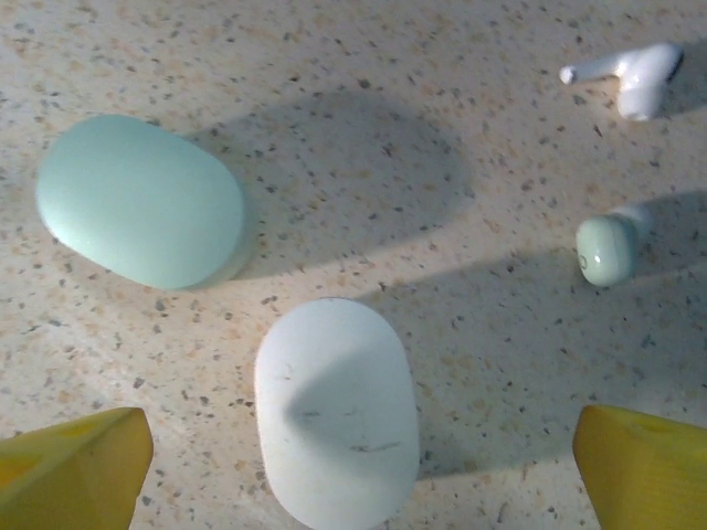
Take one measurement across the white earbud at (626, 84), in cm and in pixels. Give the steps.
Real span ~ 2.1 cm
Opposite edges: (619, 53), (634, 119)
Apparent span = sqrt((634 - 619)**2 + (119 - 53)**2) = 68 px
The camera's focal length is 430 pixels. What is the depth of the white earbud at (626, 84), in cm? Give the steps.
Depth = focal length * real span / apparent span = 430 * 2.1 / 68 = 13.3 cm
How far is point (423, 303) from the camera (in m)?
0.135
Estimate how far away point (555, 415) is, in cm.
13.1
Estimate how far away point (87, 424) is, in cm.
8.1
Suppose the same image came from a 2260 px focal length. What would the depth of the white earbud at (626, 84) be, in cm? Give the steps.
Depth = focal length * real span / apparent span = 2260 * 2.1 / 68 = 69.8 cm
